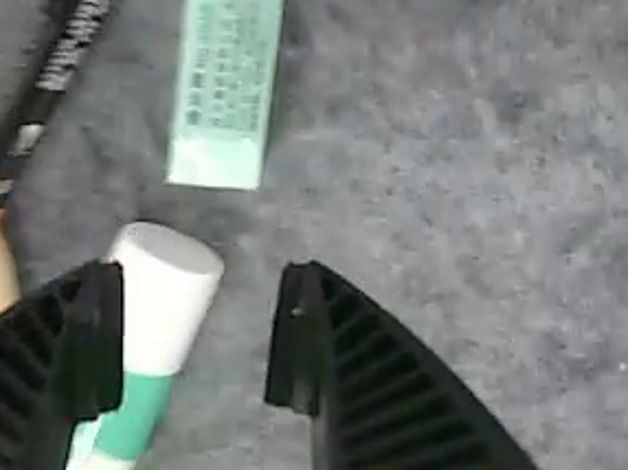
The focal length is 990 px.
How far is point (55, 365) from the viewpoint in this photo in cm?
11.1

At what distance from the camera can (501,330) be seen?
0.190 m

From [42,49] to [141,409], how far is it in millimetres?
67

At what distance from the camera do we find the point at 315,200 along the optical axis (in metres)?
0.184

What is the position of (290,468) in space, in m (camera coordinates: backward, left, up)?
(-0.197, 0.005, -0.045)

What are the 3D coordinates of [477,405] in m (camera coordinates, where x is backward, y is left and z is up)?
(-0.109, -0.017, -0.018)

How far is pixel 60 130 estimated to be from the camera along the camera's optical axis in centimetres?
18.0

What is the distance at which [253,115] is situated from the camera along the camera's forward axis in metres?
0.166

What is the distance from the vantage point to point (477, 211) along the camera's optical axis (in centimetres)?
18.4

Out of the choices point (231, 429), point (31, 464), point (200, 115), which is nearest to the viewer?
point (31, 464)

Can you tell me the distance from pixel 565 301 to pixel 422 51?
5.3cm

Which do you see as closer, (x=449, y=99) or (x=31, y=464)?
(x=31, y=464)

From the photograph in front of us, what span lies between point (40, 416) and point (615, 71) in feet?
0.394

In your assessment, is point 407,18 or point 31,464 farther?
point 407,18

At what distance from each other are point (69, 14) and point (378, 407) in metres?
0.095

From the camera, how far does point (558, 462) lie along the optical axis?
0.197 metres

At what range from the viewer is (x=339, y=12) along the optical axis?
0.575 ft

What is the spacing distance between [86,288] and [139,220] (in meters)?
0.061

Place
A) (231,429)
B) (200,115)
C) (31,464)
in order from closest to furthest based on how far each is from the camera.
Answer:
(31,464)
(200,115)
(231,429)

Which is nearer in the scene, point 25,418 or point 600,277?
point 25,418

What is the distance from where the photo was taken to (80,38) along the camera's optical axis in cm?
16.8

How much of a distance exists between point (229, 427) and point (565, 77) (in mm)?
90

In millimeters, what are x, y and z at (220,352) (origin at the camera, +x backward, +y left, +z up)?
(-191, 18, -22)
